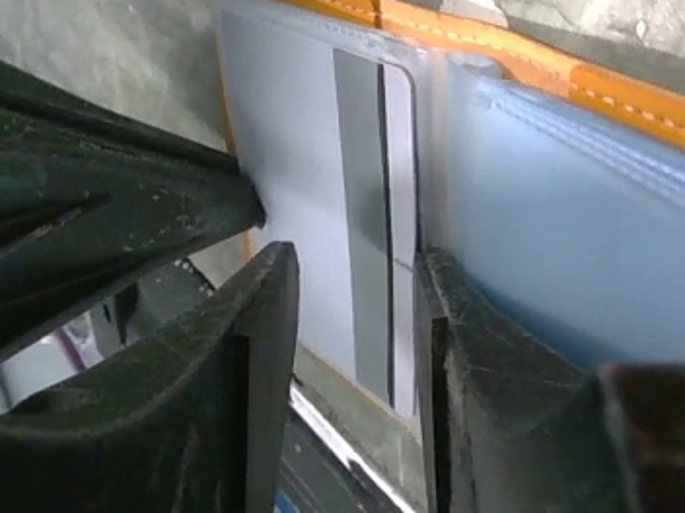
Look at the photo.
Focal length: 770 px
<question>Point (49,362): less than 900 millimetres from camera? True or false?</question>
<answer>True</answer>
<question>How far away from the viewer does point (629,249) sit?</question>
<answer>Approximately 104 millimetres</answer>
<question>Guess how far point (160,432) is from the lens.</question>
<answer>Approximately 65 millimetres</answer>
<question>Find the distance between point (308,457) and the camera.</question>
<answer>Approximately 245 millimetres</answer>
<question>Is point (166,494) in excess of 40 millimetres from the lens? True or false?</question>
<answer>True</answer>
